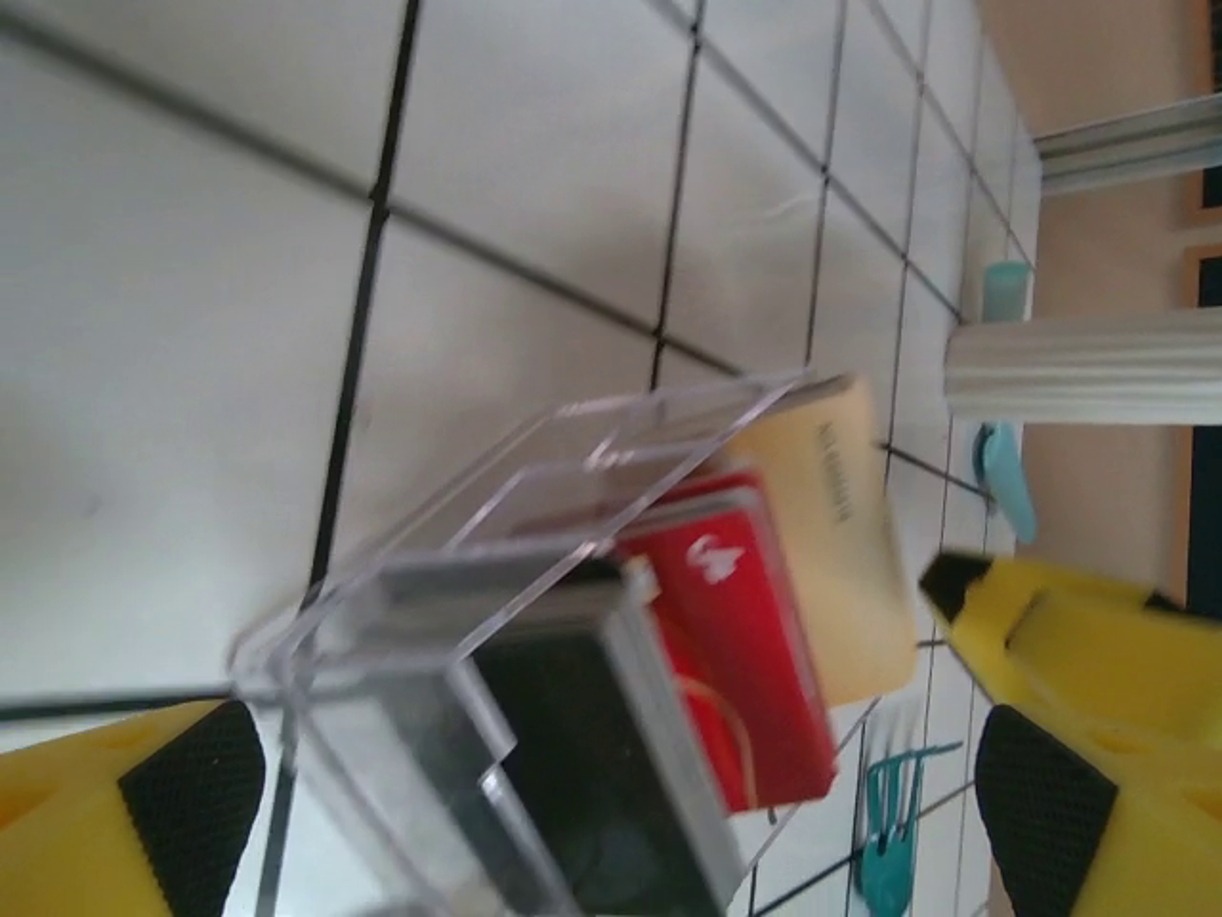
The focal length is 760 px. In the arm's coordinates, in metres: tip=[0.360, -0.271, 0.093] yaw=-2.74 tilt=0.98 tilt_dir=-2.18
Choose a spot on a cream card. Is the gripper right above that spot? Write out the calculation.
Cream card: pixel (841, 533)
Spot straight below the gripper: (285, 640)
Offset right in the image ~ 0.098 m
Offset up in the image ~ 0.017 m
Image right, in the arm's axes = (cos(yaw), sin(yaw)) = (cos(-2.74), sin(-2.74)) = (-0.920, -0.391)
Image up, in the arm's axes = (-sin(yaw), cos(yaw)) = (0.391, -0.920)
Move = offset right * image right + offset up * image up = 0.098 * (-0.920, -0.391) + 0.017 * (0.391, -0.920) = (-0.084, -0.054) m
Target = tip + move = (0.360, -0.271) + (-0.084, -0.054) = (0.276, -0.325) m
Distance to move = sqrt((-0.084)**2 + (-0.054)**2) = 0.100 m
Lined up (within 0.02 m)? 0.100 >= 0.02, so no
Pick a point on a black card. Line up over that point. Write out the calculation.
Black card: pixel (592, 786)
Spot straight below the gripper: (285, 640)
Offset right in the image ~ 0.034 m
Offset up in the image ~ -0.027 m
Image right, in the arm's axes = (cos(yaw), sin(yaw)) = (cos(-2.74), sin(-2.74)) = (-0.920, -0.391)
Image up, in the arm's axes = (-sin(yaw), cos(yaw)) = (0.391, -0.920)
Move = offset right * image right + offset up * image up = 0.034 * (-0.920, -0.391) + (-0.027) * (0.391, -0.920) = (-0.042, 0.012) m
Target = tip + move = (0.360, -0.271) + (-0.042, 0.012) = (0.318, -0.259) m
Distance to move = sqrt((-0.042)**2 + 0.012**2) = 0.044 m
Lined up to begin with (within 0.02 m)? 0.044 >= 0.02, so no
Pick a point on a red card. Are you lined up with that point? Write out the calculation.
Red card: pixel (753, 633)
Spot straight below the gripper: (285, 640)
Offset right in the image ~ 0.071 m
Offset up in the image ~ -0.002 m
Image right, in the arm's axes = (cos(yaw), sin(yaw)) = (cos(-2.74), sin(-2.74)) = (-0.920, -0.391)
Image up, in the arm's axes = (-sin(yaw), cos(yaw)) = (0.391, -0.920)
Move = offset right * image right + offset up * image up = 0.071 * (-0.920, -0.391) + (-0.002) * (0.391, -0.920) = (-0.066, -0.026) m
Target = tip + move = (0.360, -0.271) + (-0.066, -0.026) = (0.294, -0.297) m
Distance to move = sqrt((-0.066)**2 + (-0.026)**2) = 0.071 m
Lined up (within 0.02 m)? 0.071 >= 0.02, so no
